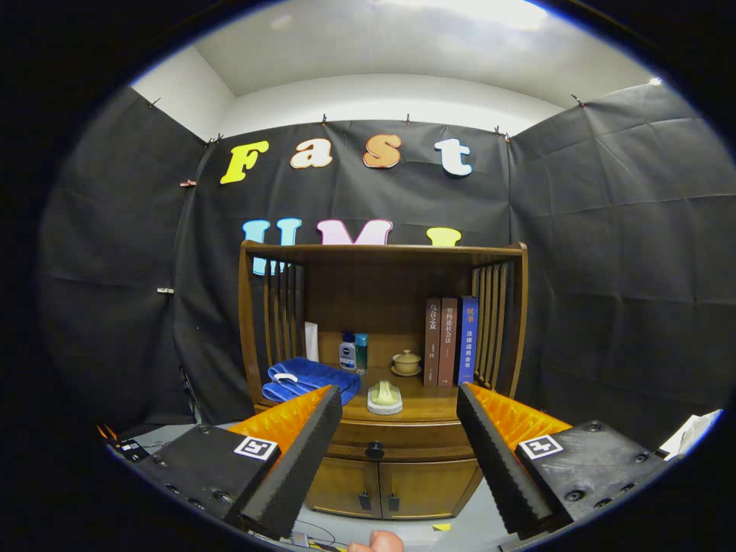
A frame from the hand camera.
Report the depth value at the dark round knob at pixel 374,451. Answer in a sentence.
Measured from the camera, the dark round knob at pixel 374,451 is 36.8 centimeters away.
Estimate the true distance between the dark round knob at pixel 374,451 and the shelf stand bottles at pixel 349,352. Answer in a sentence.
The vector from the dark round knob at pixel 374,451 to the shelf stand bottles at pixel 349,352 has a length of 37.4 centimeters.
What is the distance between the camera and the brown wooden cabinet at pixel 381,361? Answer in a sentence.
The camera's distance to the brown wooden cabinet at pixel 381,361 comes out to 75.2 centimeters.
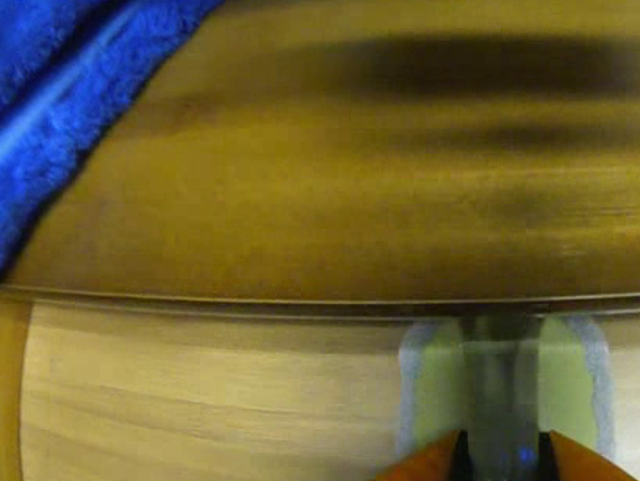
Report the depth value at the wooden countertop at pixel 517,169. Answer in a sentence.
Measured from the camera, the wooden countertop at pixel 517,169 is 10.4 centimeters away.
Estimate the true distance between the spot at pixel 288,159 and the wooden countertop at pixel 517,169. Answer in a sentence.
The vector from the spot at pixel 288,159 to the wooden countertop at pixel 517,169 has a length of 5.5 centimeters.
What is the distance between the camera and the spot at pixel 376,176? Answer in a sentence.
The camera's distance to the spot at pixel 376,176 comes out to 11.5 centimeters.
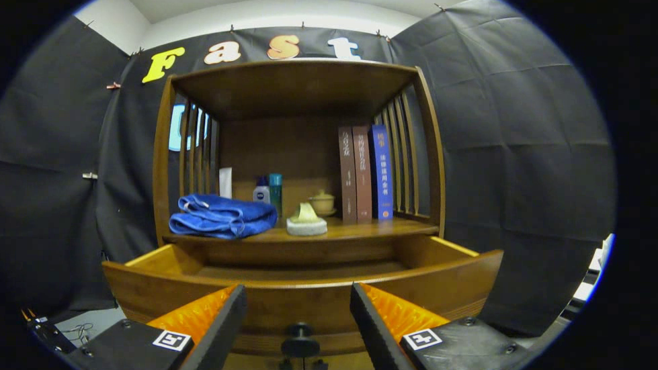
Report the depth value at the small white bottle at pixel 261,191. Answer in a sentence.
Measured from the camera, the small white bottle at pixel 261,191 is 62.5 centimeters away.
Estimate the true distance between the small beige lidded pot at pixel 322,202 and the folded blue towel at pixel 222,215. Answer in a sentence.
The vector from the small beige lidded pot at pixel 322,202 to the folded blue towel at pixel 222,215 has a length of 29.3 centimeters.
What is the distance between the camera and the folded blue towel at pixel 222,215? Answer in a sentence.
The camera's distance to the folded blue towel at pixel 222,215 comes out to 36.6 centimeters.
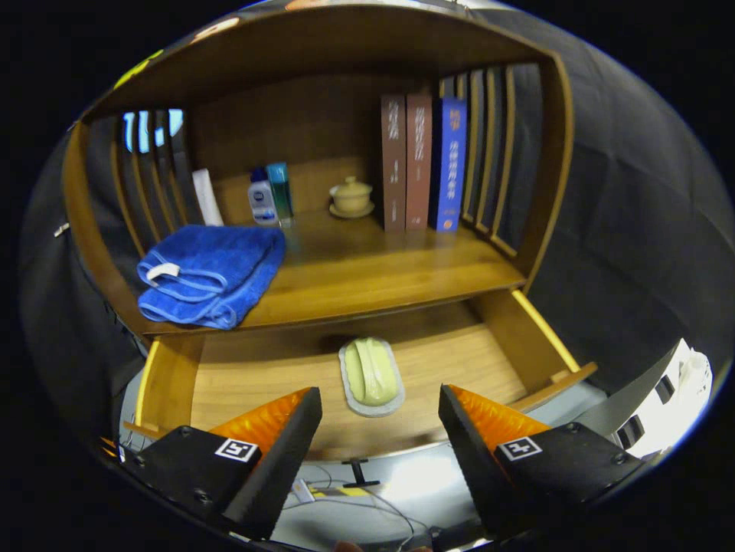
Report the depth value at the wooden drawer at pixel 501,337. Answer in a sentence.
Measured from the camera, the wooden drawer at pixel 501,337 is 31.8 centimeters away.
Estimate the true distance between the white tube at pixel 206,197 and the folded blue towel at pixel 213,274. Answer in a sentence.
The vector from the white tube at pixel 206,197 to the folded blue towel at pixel 213,274 has a length of 25.9 centimeters.
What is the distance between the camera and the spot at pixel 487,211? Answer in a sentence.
The camera's distance to the spot at pixel 487,211 comes out to 37.4 centimeters.
